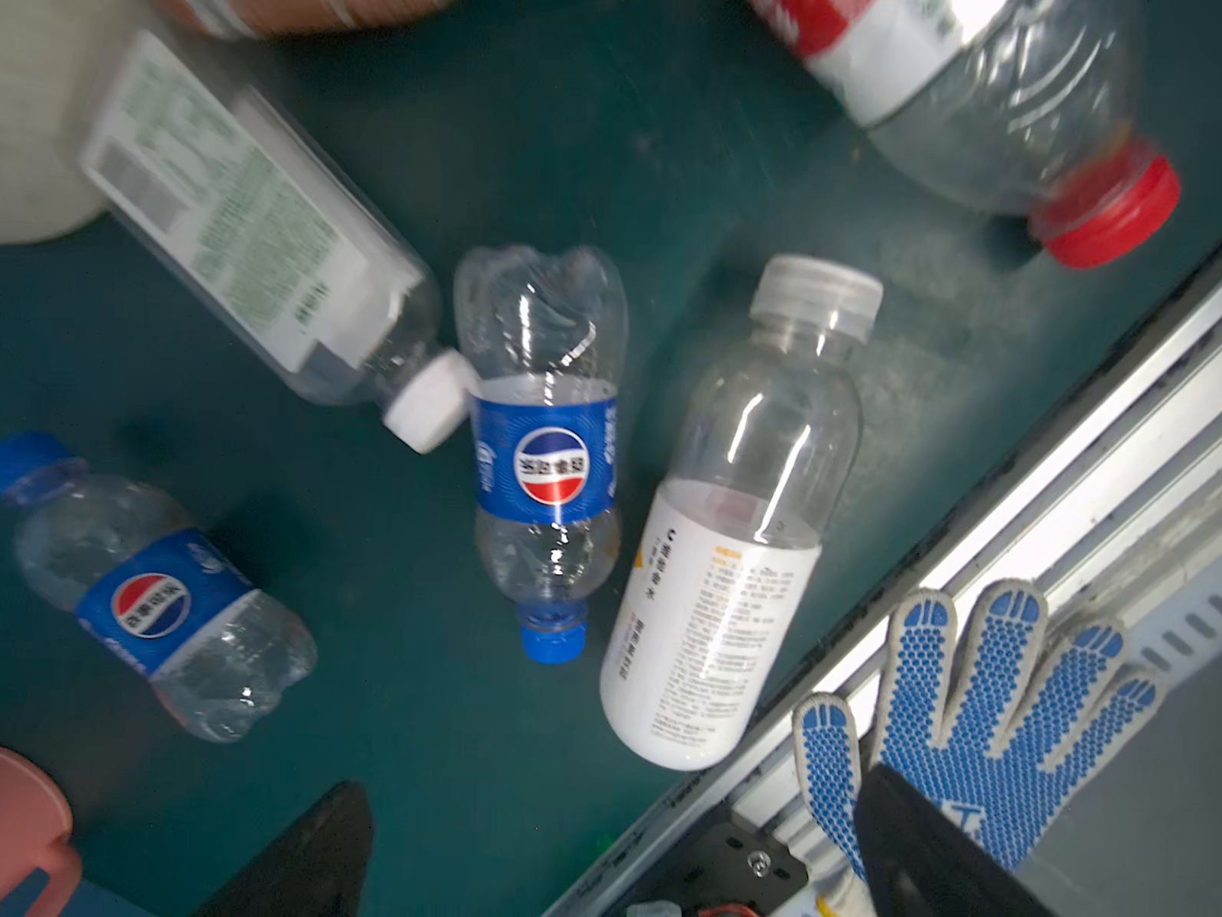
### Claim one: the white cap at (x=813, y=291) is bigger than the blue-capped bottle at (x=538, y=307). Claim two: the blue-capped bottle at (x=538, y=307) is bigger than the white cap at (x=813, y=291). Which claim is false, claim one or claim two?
claim one

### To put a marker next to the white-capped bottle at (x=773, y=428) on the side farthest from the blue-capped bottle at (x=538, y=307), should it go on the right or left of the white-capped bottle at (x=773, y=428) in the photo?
right

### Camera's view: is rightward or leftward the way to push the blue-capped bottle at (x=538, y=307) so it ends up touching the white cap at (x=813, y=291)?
rightward

